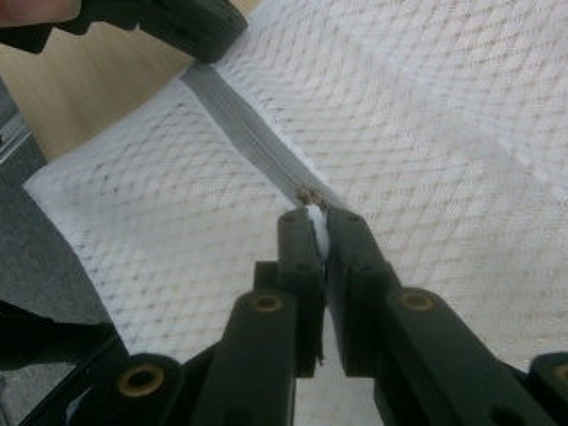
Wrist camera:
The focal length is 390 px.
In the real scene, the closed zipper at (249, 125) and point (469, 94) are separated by 8.9 cm, point to point.
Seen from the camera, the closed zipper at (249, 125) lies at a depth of 16.8 cm.
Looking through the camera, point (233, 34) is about 16.9 cm away.
